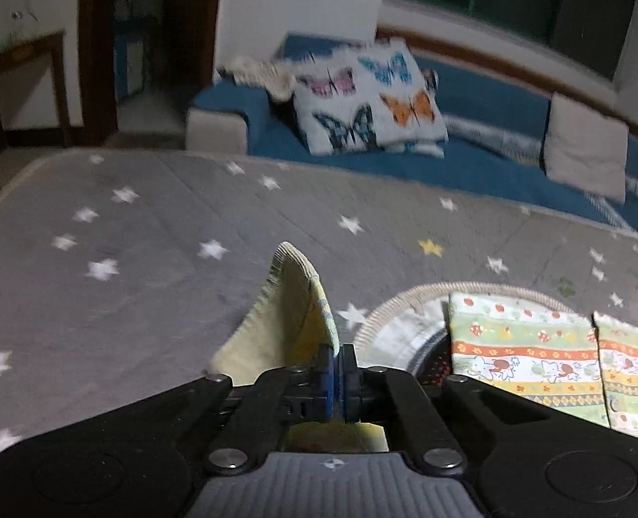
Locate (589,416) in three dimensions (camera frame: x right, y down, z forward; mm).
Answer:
(216, 127, 216)

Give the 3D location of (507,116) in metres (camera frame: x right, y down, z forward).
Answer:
(0.927, -0.716, 1.562)

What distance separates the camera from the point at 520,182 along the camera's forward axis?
4.578ft

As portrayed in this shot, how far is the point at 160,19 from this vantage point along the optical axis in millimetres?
2688

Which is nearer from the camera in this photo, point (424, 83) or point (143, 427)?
point (143, 427)

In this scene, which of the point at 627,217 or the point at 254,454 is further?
the point at 627,217

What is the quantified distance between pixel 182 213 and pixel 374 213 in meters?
0.199

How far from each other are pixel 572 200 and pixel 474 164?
1.742 ft

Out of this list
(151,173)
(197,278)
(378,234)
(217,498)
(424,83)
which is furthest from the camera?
(424,83)

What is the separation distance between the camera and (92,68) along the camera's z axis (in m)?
1.613

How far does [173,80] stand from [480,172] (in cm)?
283.2

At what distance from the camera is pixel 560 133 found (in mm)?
1498

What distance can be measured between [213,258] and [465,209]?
306mm

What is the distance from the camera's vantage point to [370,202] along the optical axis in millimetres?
407

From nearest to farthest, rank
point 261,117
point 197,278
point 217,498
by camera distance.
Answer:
point 217,498, point 197,278, point 261,117

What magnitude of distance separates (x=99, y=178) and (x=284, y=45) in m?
1.398

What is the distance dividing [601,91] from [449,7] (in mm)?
1338

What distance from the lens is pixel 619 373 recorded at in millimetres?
247

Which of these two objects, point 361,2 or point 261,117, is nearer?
point 261,117

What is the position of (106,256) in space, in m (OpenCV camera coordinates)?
(-0.187, -0.002, 0.285)

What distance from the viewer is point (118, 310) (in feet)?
0.805

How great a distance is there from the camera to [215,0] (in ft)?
4.596

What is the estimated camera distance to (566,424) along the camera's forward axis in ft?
0.199
